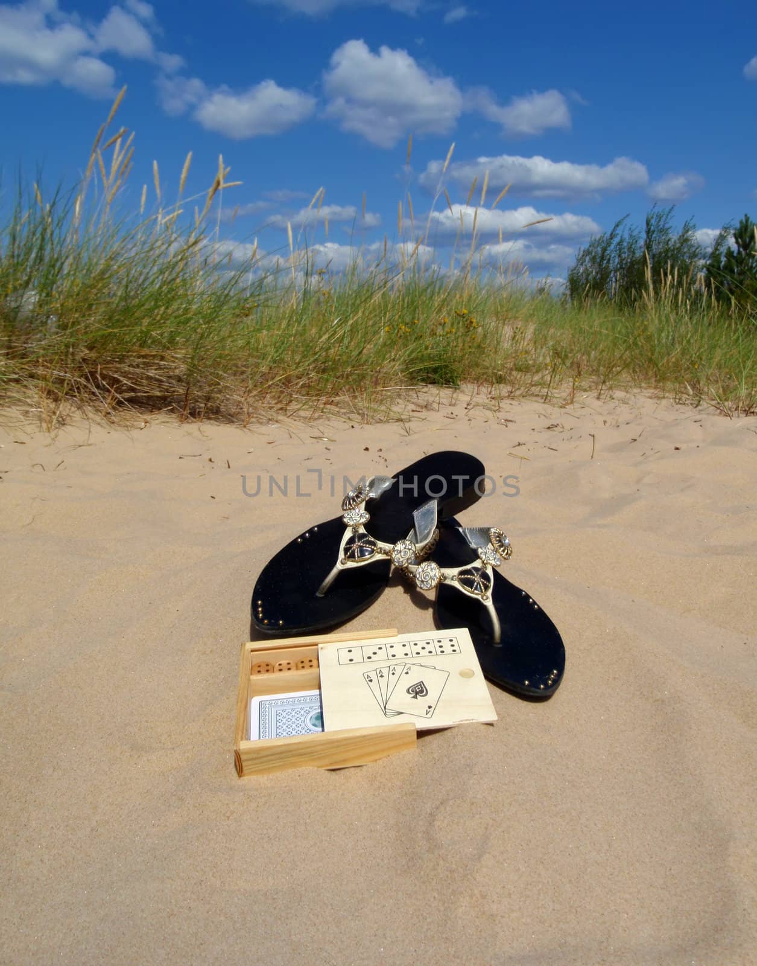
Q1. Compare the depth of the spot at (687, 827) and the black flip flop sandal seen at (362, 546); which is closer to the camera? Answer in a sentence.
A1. The spot at (687, 827) is in front.

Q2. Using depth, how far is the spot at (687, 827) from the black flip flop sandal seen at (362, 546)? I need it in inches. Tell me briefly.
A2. Straight line: 11.8 in.

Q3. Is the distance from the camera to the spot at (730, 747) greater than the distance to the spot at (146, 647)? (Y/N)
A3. N.

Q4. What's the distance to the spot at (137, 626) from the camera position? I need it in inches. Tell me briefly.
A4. 25.1 in or so.

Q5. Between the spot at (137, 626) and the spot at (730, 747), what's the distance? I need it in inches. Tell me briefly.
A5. Estimated: 17.0 in.

